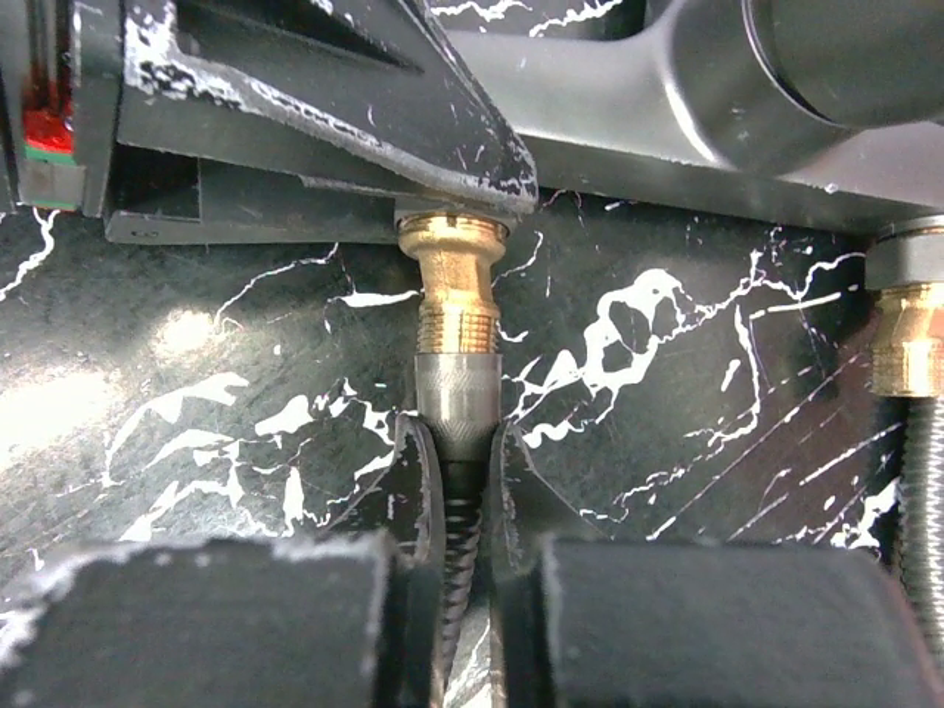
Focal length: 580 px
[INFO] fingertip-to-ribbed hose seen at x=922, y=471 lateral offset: 13.9 cm right.
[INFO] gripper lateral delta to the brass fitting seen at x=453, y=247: 0.4 cm left.
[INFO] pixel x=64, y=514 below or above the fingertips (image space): Below.
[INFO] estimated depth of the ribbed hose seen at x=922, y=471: 17.6 cm.
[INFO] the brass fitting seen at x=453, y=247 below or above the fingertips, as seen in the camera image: Above.
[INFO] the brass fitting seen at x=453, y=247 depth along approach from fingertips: 2.2 cm.
